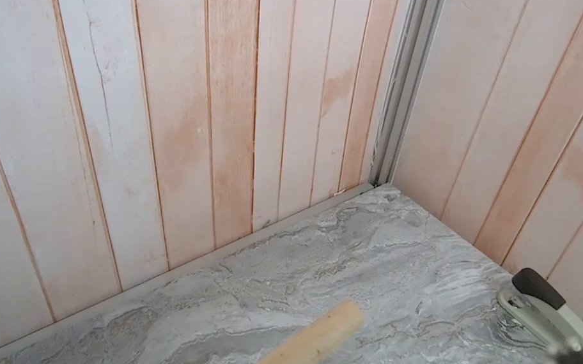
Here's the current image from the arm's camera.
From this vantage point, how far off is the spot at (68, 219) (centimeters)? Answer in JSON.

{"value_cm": 45.1}

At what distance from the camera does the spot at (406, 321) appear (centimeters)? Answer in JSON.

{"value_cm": 53.3}

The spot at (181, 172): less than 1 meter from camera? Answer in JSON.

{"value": true}

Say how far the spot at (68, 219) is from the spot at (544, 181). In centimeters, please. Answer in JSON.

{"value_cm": 60.1}

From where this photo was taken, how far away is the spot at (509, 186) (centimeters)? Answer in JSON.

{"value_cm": 62.8}

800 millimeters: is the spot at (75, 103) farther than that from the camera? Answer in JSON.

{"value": false}

